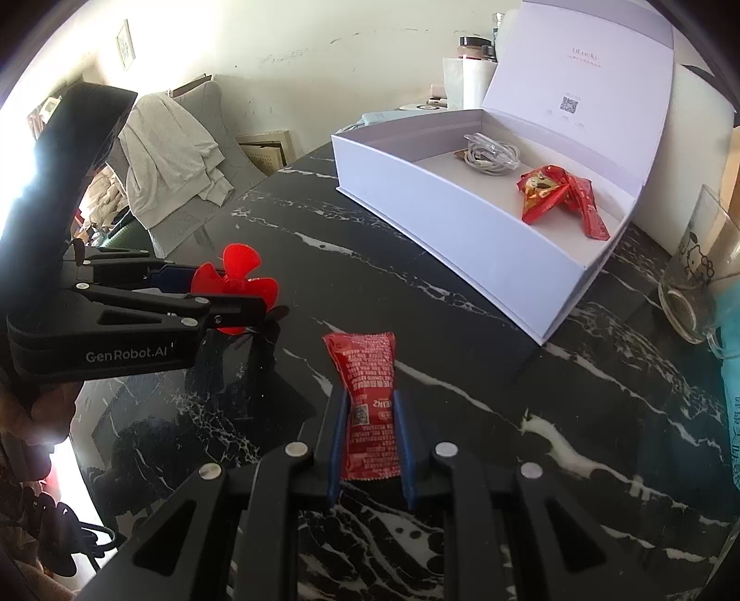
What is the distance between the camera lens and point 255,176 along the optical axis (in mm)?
797

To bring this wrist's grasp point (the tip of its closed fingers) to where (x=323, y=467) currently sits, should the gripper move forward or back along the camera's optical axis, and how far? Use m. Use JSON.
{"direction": "back", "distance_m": 0.056}

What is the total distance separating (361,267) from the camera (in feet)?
0.617

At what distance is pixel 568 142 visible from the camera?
20.6 cm

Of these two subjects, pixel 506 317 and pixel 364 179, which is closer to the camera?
pixel 506 317

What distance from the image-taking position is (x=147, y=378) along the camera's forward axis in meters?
0.151

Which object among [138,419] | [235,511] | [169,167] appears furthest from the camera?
[169,167]

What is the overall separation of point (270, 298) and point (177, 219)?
0.745 meters

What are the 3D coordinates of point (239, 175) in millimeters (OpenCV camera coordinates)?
(-412, -465, 762)

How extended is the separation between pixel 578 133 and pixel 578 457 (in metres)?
0.308

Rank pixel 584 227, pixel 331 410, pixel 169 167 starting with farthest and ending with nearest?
pixel 169 167 > pixel 584 227 > pixel 331 410

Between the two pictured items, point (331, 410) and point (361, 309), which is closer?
point (331, 410)

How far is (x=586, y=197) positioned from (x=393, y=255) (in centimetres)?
19.7

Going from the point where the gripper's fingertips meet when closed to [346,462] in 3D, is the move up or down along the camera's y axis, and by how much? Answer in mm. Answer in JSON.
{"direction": "down", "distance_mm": 22}

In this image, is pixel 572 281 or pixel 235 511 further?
pixel 572 281

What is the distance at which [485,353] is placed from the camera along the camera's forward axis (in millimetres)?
142

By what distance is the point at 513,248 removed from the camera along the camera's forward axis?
126 mm

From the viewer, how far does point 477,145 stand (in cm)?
24.8

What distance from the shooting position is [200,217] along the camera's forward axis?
2.295ft

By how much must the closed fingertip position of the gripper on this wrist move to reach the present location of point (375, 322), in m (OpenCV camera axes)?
(0.003, -0.035, 0.032)

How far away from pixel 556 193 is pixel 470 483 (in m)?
0.219

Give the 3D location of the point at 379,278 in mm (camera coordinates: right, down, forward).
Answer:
(7, -27, 181)

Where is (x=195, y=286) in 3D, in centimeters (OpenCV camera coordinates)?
(-10.3, -2.0, 14.7)

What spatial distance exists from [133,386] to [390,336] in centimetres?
18.2

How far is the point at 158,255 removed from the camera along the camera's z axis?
2.112ft

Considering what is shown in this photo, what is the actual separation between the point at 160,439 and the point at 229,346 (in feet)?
0.246

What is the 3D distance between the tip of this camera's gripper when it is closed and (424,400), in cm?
2.6
